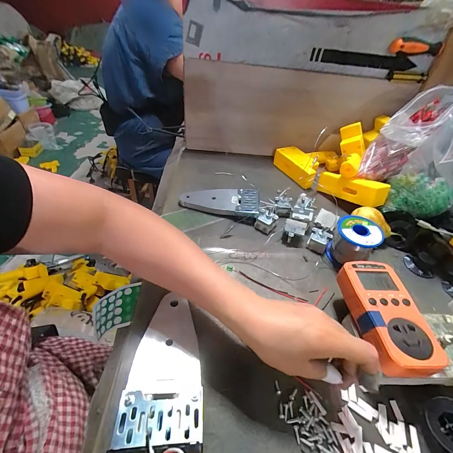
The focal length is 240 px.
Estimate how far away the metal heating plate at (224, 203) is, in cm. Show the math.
Edge pixels: (179, 199), (259, 203)
Physical size ≈ 16.3 cm
Apparent size = sqrt((259 - 179)^2 + (203 - 199)^2) = 80 px
Depth = focal length * physical size / apparent size = 240 * 16.3 / 80 = 48.9 cm
